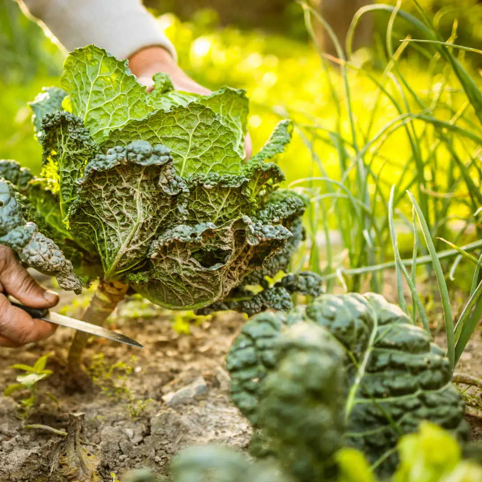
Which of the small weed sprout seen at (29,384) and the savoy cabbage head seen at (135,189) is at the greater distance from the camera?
The small weed sprout.
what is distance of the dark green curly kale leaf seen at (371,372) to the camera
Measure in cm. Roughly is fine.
Approx. 48 centimeters.
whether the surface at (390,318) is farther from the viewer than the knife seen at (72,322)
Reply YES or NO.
NO.
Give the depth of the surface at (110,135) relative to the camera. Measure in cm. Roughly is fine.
Approx. 58 centimeters.
